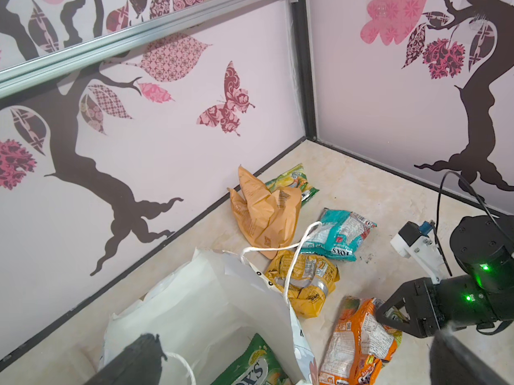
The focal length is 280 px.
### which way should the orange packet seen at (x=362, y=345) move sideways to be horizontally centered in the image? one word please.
left

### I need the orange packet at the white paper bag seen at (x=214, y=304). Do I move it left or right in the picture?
left

